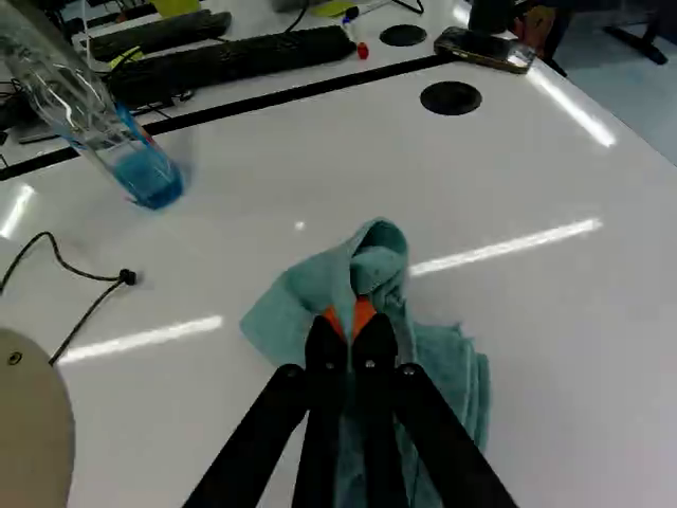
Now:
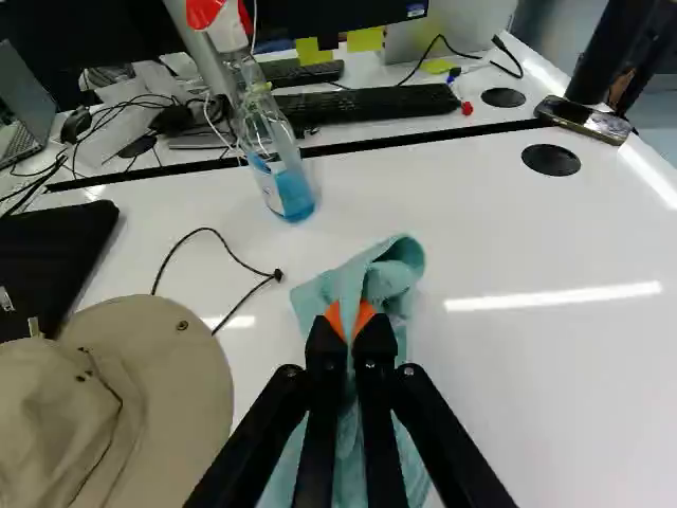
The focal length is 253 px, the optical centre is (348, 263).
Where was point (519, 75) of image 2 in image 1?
[420, 10]
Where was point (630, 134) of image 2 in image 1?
[536, 61]
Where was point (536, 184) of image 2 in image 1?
[438, 127]
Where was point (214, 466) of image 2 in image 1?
on the gripper
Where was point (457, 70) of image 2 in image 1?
[354, 10]
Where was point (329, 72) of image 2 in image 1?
[213, 26]
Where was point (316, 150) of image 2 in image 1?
[189, 118]
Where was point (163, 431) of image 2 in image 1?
out of view
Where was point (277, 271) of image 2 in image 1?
[125, 272]
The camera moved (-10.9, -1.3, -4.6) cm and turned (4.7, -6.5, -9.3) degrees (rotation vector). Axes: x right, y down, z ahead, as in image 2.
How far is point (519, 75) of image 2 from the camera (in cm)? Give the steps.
Same point in image 1: (420, 10)
Lens distortion: small
Corrected for the turn = (420, 10) rotated by (-4.7, 6.5, 9.3) degrees = (483, 54)
Shift in x = 483 − 519 = -36 px
Pixels from centre = 483 − 348 = 135 px
Depth = (focal length × move right − pixels from centre × move ahead) / shift = (253 × (-10.9) − 135 × (-4.6)) / (-36) = (-2757.7 − (-621)) / (-36) = -2136.7 / (-36) = 59.4 cm
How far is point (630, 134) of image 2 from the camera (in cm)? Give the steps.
Same point in image 1: (536, 61)
Lens distortion: too large to triangulate
Estimated depth ≈ 44.3 cm
